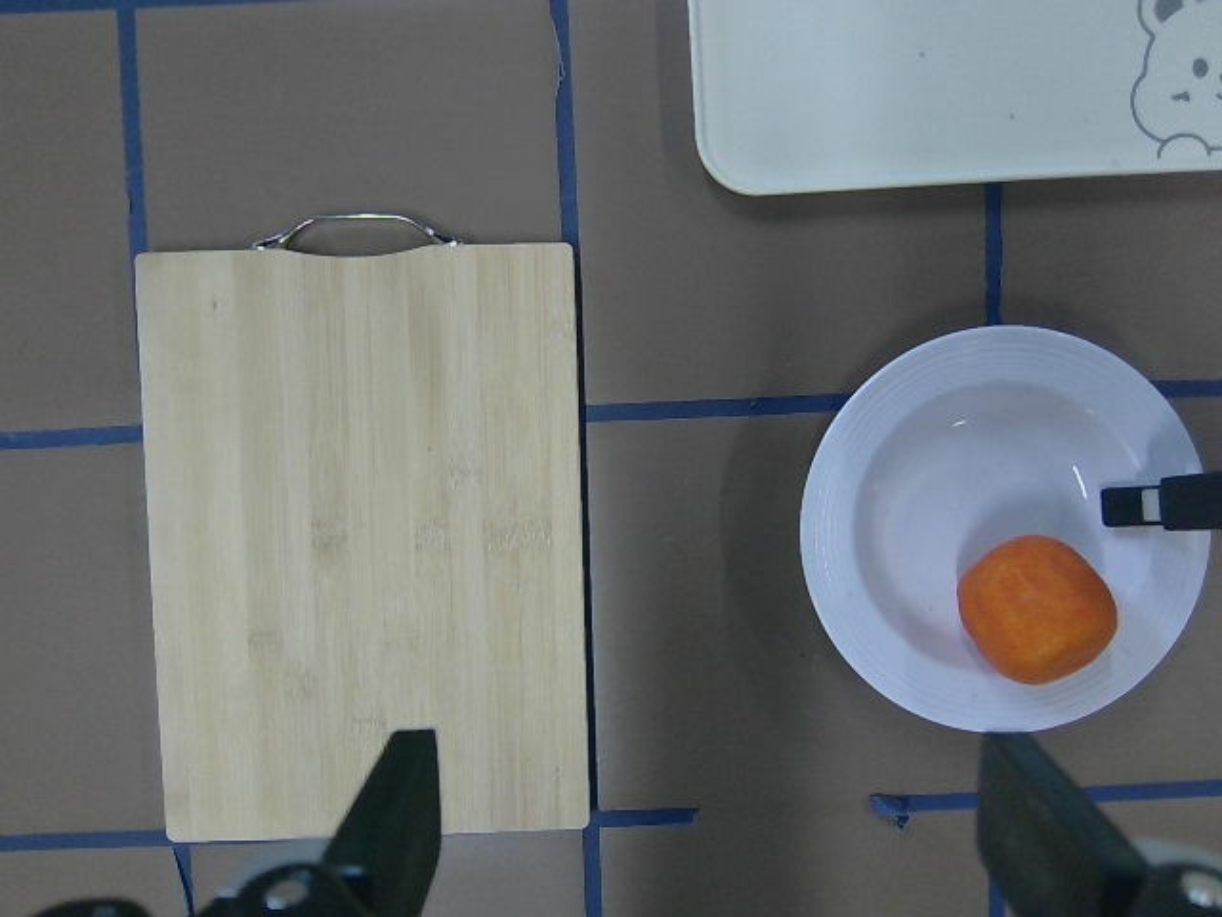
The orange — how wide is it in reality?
approx. 2.8 inches

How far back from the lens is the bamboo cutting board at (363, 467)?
approx. 19.4 inches

